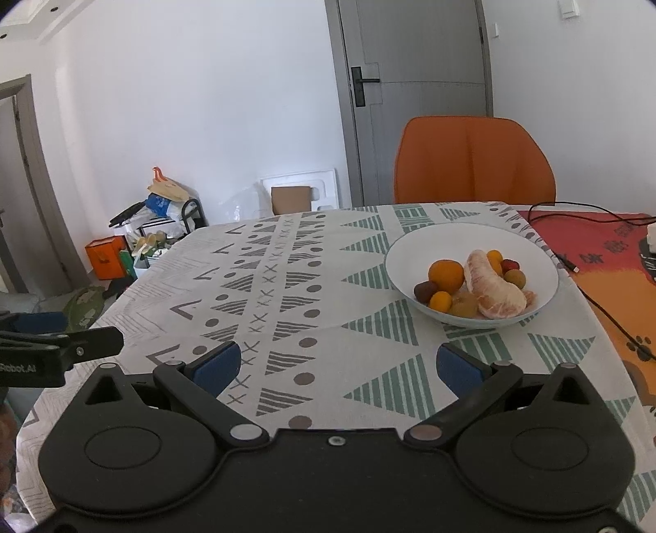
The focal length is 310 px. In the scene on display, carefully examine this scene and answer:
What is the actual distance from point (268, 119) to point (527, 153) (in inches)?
55.25

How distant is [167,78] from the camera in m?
1.427

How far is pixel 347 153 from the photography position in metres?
1.659

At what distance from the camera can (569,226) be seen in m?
0.452

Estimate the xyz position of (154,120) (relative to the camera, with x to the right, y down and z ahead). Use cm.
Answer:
(-120.1, -99.5, 156.9)

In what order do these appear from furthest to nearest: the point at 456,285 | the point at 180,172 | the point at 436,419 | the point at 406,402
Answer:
the point at 180,172, the point at 456,285, the point at 406,402, the point at 436,419

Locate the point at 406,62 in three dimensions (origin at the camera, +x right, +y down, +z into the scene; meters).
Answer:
(0.377, -1.136, 1.355)

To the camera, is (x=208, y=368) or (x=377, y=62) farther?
(x=377, y=62)

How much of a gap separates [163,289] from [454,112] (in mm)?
1684

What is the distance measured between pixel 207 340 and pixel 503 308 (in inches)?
12.61

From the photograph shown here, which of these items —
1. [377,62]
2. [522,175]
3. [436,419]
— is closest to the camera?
[436,419]

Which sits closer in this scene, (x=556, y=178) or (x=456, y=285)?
(x=456, y=285)

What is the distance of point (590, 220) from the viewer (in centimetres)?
45.8

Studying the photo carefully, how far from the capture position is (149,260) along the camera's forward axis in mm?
1612

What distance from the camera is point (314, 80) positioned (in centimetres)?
145.6

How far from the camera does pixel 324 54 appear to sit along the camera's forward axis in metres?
1.367

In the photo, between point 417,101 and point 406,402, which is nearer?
point 406,402

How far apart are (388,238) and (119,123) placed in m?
2.186

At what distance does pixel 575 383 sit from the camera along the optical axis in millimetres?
64

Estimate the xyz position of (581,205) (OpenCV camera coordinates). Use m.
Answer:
(0.574, -0.156, 0.539)

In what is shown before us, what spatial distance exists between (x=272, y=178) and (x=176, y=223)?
0.667 meters

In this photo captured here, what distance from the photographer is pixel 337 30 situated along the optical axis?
1277 mm

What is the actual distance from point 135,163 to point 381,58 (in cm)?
174.8
